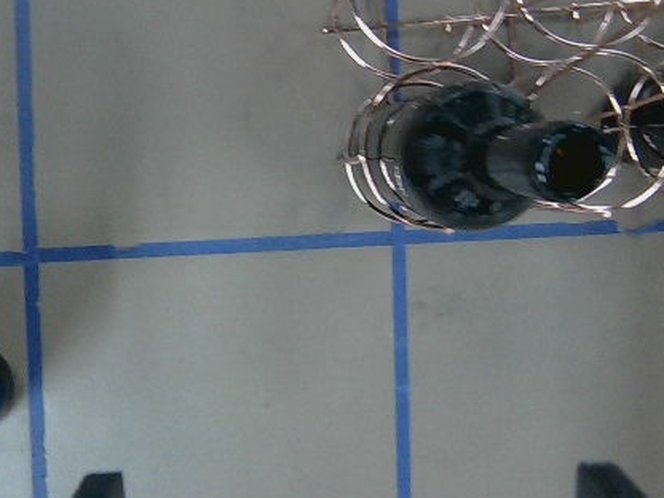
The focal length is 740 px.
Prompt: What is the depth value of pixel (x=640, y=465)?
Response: 21.1in.

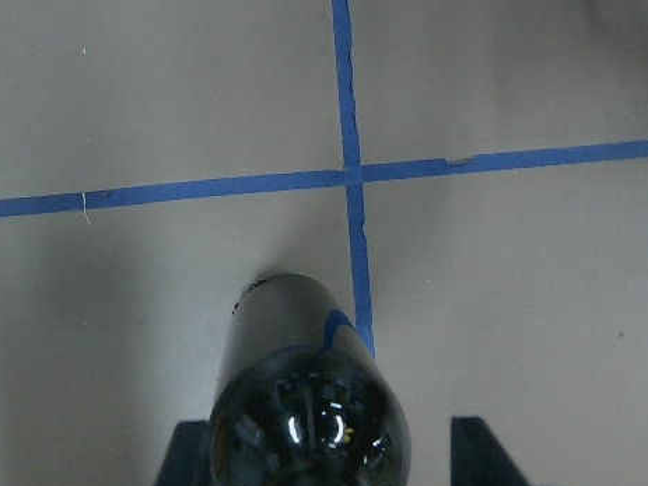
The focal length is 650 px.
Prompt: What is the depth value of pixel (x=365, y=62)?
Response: 14.4in.

